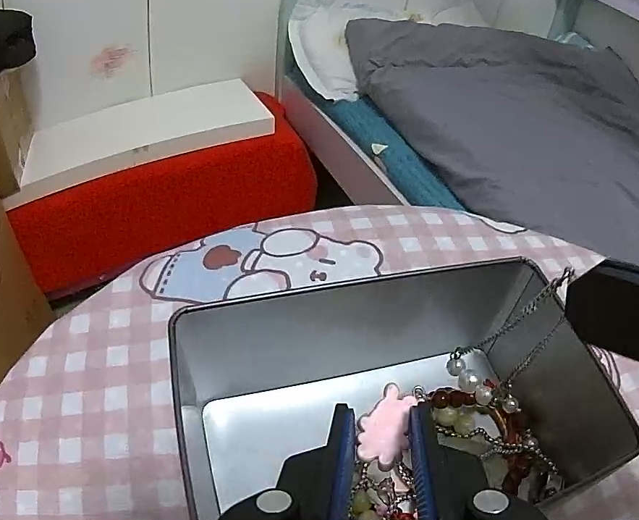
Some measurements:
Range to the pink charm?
12 cm
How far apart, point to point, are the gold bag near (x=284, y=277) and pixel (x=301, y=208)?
I can't spot any gold bag.
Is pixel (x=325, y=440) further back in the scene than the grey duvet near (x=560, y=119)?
No
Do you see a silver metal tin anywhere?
Yes
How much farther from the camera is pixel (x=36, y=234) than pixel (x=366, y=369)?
67 cm
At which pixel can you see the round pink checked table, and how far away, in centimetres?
(x=90, y=408), 18 cm
